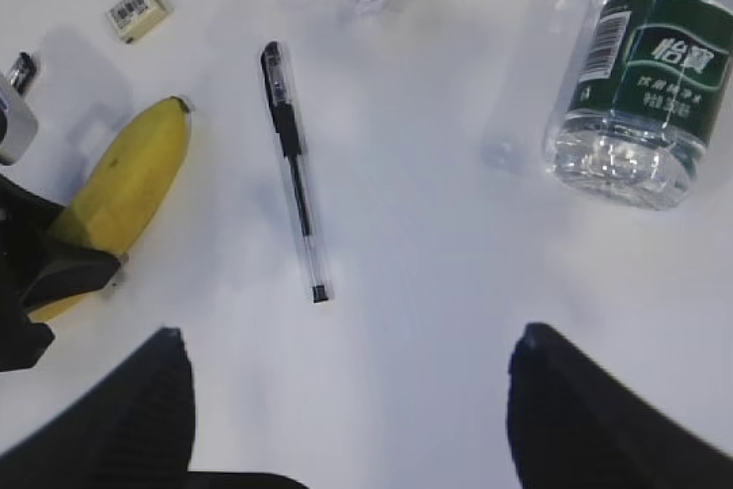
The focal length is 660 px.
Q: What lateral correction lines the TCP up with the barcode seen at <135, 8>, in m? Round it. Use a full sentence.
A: The horizontal offset in the image from the tool tip to the barcode seen at <135, 8> is 0.12 m left.
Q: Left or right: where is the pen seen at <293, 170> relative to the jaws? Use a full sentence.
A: To center on the pen seen at <293, 170>, the arm must translate left.
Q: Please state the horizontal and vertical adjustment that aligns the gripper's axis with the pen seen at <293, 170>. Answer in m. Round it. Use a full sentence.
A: The sideways and vertical offset from the gripper's axis to the pen seen at <293, 170> is 0.03 m left and 0.06 m down.
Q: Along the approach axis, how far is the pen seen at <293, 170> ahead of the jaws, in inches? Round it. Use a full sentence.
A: Measured along the approach axis, the fingertips are short of the pen seen at <293, 170> by 10 in.
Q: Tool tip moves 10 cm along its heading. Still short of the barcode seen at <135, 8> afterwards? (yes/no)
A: yes
